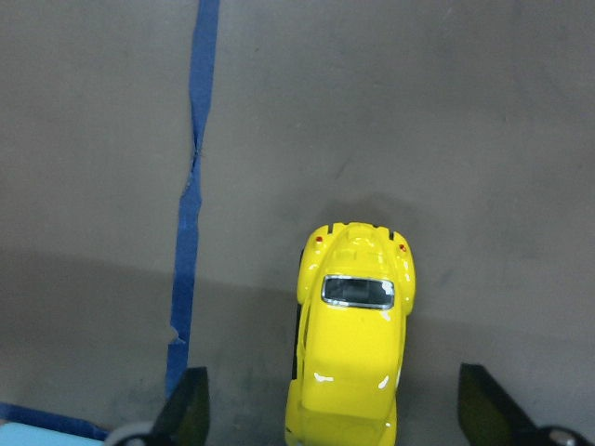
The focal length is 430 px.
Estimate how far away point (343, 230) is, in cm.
17.3
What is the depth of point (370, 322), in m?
0.158
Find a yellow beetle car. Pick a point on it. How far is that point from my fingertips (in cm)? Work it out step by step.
Where the fingertips would meet: pixel (332, 381), depth: about 16.0 cm
Yellow beetle car: pixel (356, 281), depth: about 16.1 cm
Forward = object depth - fingertip depth = 16.1 - 16.0 = 0.1 cm
Right of the fingertips: about 0.9 cm
Down from the fingertips: about -3.7 cm
Total distance = sqrt(forward^2 + right^2 + down^2) = sqrt(0.1^2 + 0.9^2 + (-3.7)^2) = 3.8 cm
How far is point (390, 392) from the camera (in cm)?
16.0
